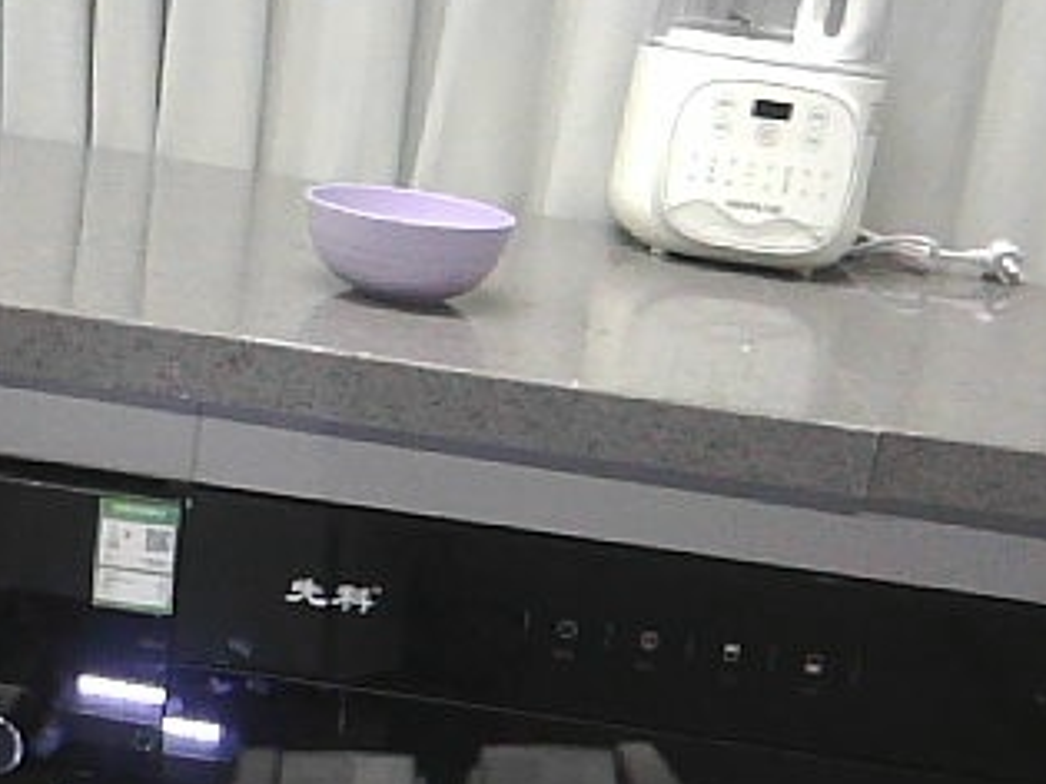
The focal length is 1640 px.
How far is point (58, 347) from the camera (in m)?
0.892
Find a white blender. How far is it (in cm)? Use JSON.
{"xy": [752, 121], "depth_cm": 128.4}
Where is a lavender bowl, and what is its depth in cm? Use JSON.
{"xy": [403, 244], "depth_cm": 98.0}
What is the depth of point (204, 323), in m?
0.905
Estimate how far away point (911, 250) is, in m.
1.465
